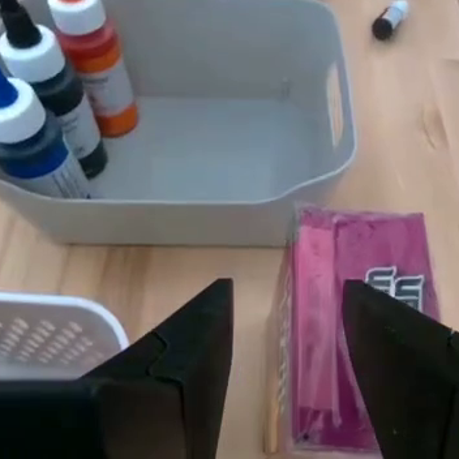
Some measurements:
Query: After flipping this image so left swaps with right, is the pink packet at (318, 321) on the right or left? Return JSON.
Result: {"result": "left"}
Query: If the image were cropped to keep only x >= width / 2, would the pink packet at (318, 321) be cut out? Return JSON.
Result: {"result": "no"}
